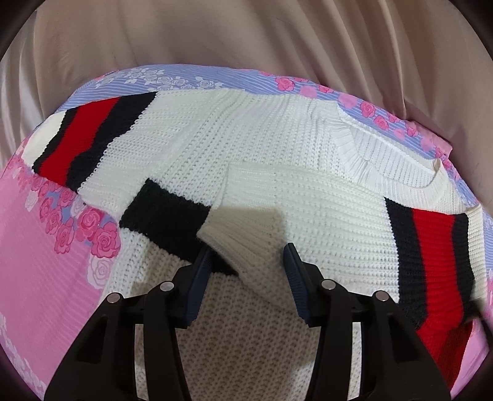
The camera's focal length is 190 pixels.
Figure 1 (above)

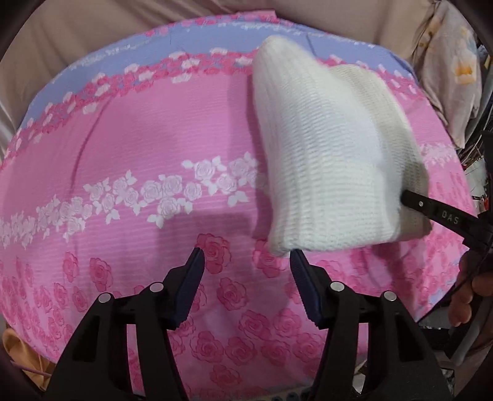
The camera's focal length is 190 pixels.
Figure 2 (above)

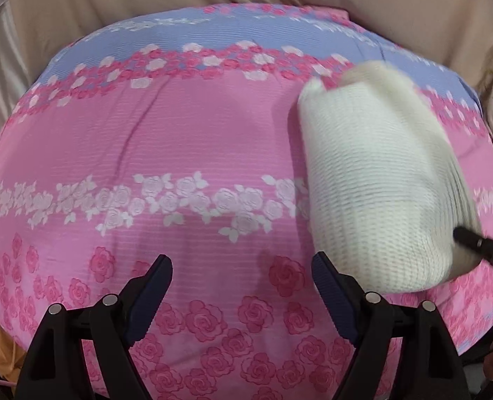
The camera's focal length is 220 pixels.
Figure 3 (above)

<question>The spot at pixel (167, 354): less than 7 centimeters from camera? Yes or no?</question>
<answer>no</answer>
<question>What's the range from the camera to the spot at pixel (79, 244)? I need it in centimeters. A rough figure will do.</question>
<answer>18 centimeters</answer>
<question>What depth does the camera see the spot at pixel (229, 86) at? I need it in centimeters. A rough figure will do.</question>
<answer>28 centimeters</answer>
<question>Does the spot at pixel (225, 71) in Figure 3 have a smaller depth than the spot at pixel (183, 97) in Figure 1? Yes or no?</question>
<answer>no</answer>
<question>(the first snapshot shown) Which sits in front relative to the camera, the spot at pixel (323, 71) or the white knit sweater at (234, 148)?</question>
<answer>the white knit sweater at (234, 148)</answer>
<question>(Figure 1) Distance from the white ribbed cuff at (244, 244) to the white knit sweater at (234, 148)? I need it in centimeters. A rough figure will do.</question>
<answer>9 centimeters</answer>
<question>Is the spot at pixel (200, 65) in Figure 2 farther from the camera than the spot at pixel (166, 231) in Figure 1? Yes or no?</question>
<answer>yes</answer>
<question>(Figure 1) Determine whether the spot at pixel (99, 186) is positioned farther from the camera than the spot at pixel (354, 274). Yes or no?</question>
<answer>yes</answer>
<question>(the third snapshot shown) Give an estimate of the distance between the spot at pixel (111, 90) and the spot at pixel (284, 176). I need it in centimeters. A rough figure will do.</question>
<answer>31 centimeters</answer>
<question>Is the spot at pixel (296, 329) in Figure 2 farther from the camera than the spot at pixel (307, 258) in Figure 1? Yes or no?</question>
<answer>yes</answer>
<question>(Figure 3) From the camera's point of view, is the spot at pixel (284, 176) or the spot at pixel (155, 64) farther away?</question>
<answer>the spot at pixel (155, 64)</answer>
